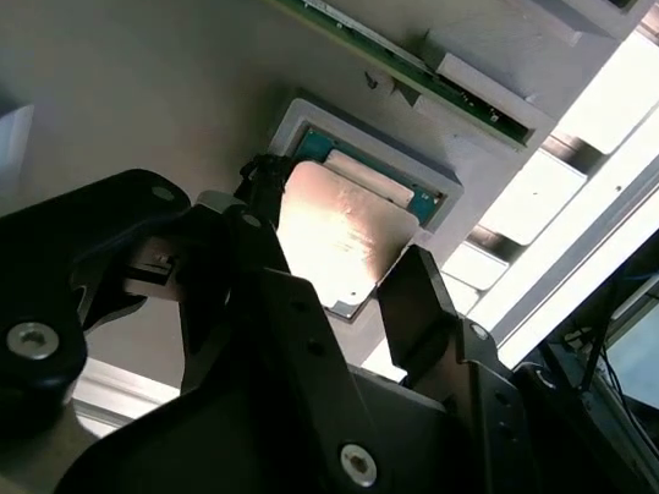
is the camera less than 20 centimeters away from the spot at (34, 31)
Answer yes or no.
yes

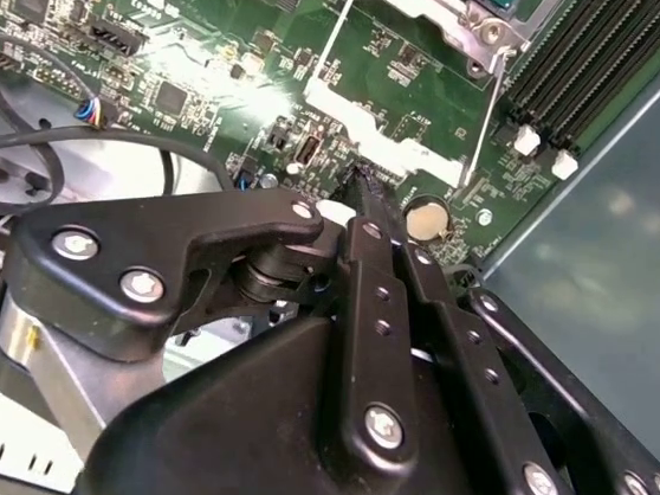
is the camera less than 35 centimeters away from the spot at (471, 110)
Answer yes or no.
yes

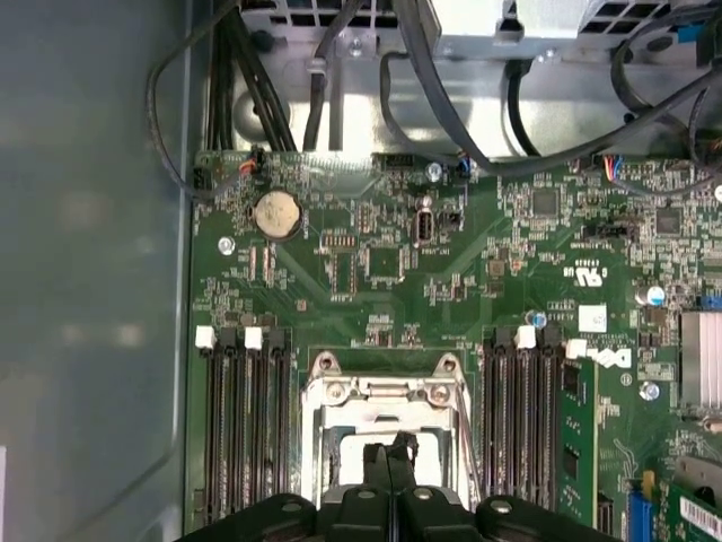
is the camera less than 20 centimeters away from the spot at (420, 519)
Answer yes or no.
yes

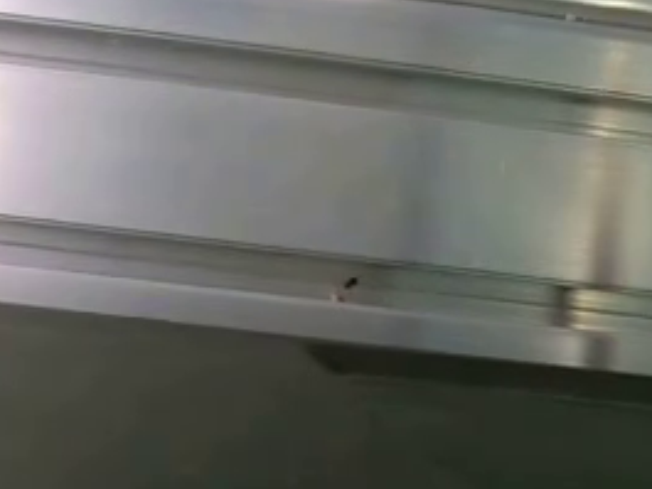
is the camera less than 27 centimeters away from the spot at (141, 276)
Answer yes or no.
yes

